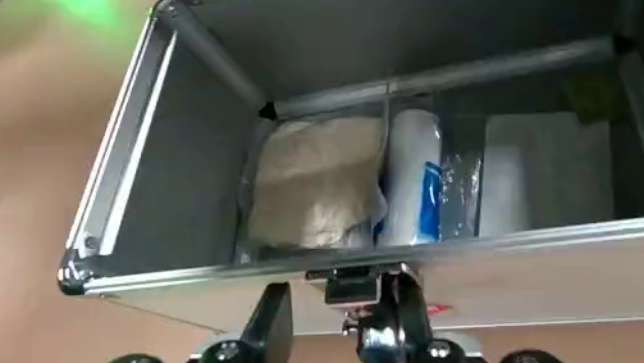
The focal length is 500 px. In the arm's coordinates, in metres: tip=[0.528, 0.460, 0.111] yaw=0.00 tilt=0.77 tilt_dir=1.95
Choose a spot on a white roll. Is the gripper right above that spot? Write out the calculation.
White roll: at (415, 137)
Where the gripper would land: (345, 306)
Error right in the image ≈ 0.006 m
Error up in the image ≈ 0.109 m
Image right, in the arm's axes = (cos(yaw), sin(yaw)) = (cos(0.00), sin(0.00)) = (1.000, 0.000)
Image up, in the arm's axes = (-sin(yaw), cos(yaw)) = (0.000, 1.000)
Move = error right × image right + error up × image up = 0.006 × (1.000, 0.000) + 0.109 × (0.000, 1.000) = (0.006, 0.109) m
Goal = tip + move = (0.528, 0.460) + (0.006, 0.109) = (0.534, 0.569) m
Length of the move = √(0.006² + 0.109²) = 0.109 m
Lined up (within 0.02 m)? 0.109 ≥ 0.02, so no
